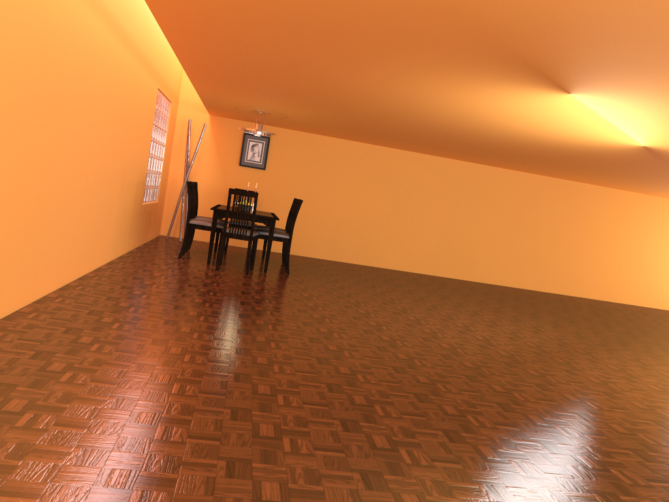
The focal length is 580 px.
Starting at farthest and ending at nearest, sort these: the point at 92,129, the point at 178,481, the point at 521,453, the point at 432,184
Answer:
the point at 432,184, the point at 92,129, the point at 521,453, the point at 178,481

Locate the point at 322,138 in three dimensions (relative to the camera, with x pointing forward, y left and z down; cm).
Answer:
(808, 17, -156)

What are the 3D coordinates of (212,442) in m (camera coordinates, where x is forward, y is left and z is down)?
(1.88, 0.40, 0.62)

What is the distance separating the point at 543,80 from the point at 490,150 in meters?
3.49

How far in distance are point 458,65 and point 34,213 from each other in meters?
2.48

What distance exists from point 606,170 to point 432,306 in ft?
9.90

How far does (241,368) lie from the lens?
271 centimetres

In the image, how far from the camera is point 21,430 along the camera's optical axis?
1.76 metres

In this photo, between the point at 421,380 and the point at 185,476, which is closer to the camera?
the point at 185,476

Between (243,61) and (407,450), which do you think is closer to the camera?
(407,450)

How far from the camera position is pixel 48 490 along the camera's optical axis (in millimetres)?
1467

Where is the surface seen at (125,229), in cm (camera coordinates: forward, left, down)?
(552, 199, -20)

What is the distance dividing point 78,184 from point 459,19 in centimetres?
262

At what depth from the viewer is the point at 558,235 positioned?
874cm

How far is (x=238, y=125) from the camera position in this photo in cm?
790

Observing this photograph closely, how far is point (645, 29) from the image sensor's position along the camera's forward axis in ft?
7.59

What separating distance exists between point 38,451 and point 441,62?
275cm

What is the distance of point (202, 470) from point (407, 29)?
2172 mm

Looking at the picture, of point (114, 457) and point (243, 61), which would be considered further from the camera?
point (243, 61)

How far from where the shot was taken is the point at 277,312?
4109 millimetres

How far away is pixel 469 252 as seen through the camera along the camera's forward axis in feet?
28.1

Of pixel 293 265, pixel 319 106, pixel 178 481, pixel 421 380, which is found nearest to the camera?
pixel 178 481

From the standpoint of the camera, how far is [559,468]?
2.15m
